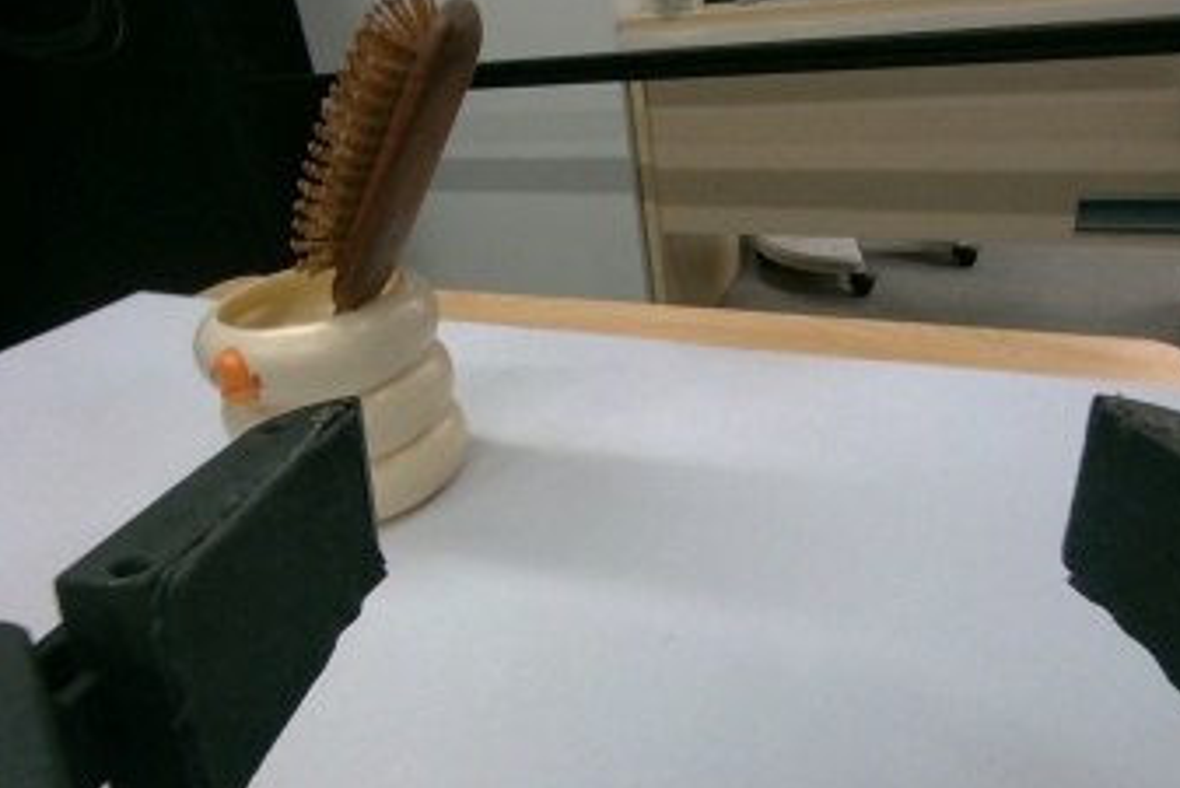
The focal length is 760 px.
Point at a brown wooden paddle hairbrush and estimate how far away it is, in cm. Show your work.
Pixel: (400, 89)
Endpoints: (324, 123), (435, 167)
Apparent span = √((435 − 324)² + (167 − 123)²) = 119 px
Real span ≈ 4.3 cm
Depth = focal length × real span ÷ apparent span = 760 × 4.3 ÷ 119 = 27.5 cm
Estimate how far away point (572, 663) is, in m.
0.265
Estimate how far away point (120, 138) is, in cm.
139.1
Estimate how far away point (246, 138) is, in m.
1.443
